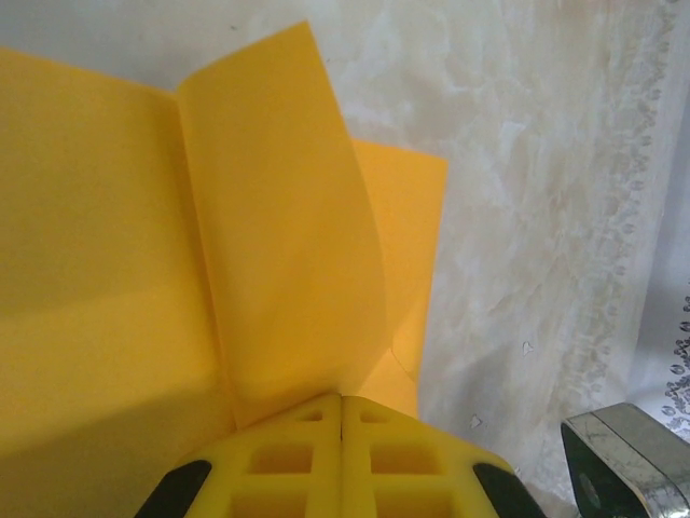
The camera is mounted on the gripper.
**Would you say the surface at [70, 134] is behind the surface at [609, 44], depth-wise, from the camera's view? Answer yes or no.**
No.

**Would you say the surface at [298, 439] is behind the surface at [543, 326], depth-wise, from the camera's view? Answer yes or no.**
No.

**Would you say the surface at [38, 343] is behind the surface at [515, 42], depth-wise, from the camera's view? Answer yes or no.**
No.

**Could you estimate how far the surface at [244, 114] is from the camera, in centimeters?**
6.2 cm.

**Can you estimate how far the surface at [515, 42] is from the surface at [38, 343], in centimeters?**
15.0 cm.

**Next, the distance between the surface at [298, 439] and the surface at [70, 134]. (in centimeters)**
5.6 cm.

**need distance the surface at [609, 44] to the surface at [543, 326]
(in centimeters)**
14.9 cm.

